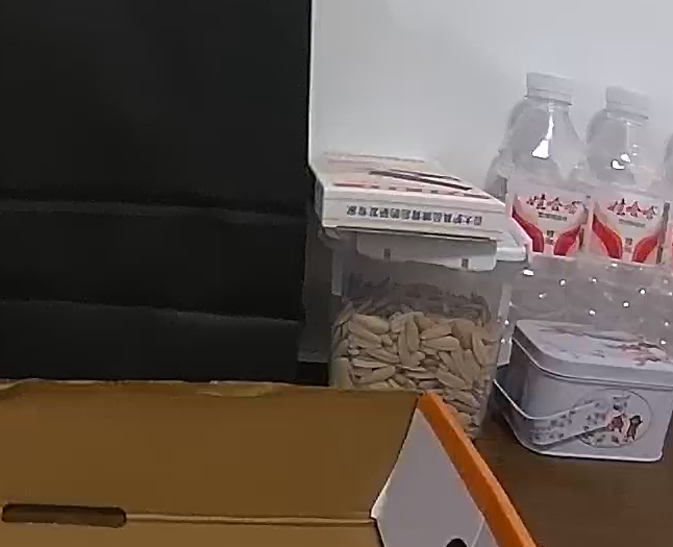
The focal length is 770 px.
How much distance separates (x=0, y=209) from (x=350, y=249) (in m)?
0.209

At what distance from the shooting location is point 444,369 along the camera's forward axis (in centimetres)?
44.9

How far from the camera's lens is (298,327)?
0.456m

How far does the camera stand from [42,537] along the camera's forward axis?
31.3cm

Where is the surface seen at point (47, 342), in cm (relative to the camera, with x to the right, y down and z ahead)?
(-17.7, 4.0, 45.3)

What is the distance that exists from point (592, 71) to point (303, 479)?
382 millimetres

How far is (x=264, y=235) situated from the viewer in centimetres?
44.3

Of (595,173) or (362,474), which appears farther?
(595,173)

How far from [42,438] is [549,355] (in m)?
0.292

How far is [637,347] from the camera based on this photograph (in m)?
0.484

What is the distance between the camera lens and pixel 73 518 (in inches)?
12.91

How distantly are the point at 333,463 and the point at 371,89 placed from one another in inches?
11.67

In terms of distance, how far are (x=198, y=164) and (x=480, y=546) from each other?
0.887ft

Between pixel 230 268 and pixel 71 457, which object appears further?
pixel 230 268

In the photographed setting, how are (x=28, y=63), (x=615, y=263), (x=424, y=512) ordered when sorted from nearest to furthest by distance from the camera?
(x=424, y=512) → (x=28, y=63) → (x=615, y=263)

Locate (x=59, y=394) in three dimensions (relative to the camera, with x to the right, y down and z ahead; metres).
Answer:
(-0.119, 0.051, 0.316)

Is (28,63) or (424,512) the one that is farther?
(28,63)

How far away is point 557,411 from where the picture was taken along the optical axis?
0.454 m

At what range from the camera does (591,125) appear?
54.5 cm

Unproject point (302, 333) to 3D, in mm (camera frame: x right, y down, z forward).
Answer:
(-20, 36, 458)

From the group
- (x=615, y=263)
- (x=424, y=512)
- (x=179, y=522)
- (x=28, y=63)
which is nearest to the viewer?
(x=424, y=512)

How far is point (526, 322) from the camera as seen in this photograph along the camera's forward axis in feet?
1.679

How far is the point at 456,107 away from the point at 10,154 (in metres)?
0.307
